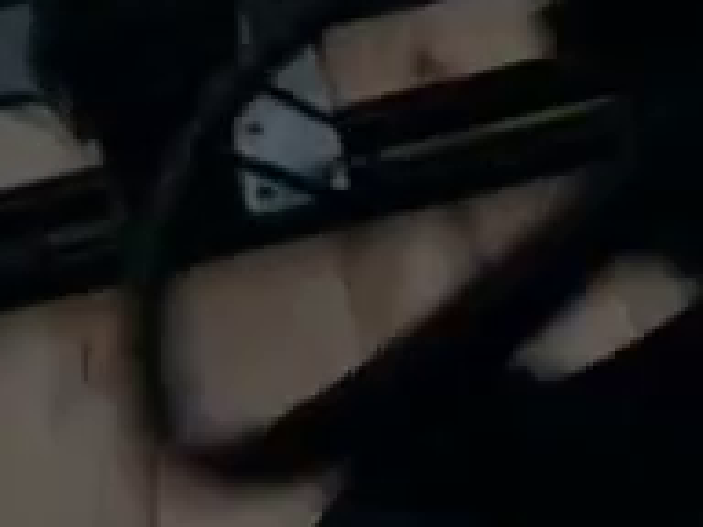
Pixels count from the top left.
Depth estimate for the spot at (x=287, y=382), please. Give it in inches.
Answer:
20.1 inches
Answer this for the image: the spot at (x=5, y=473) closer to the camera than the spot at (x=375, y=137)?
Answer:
yes
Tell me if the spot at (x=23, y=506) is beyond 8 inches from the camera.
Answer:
yes
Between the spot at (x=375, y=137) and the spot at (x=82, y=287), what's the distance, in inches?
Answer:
6.4 inches
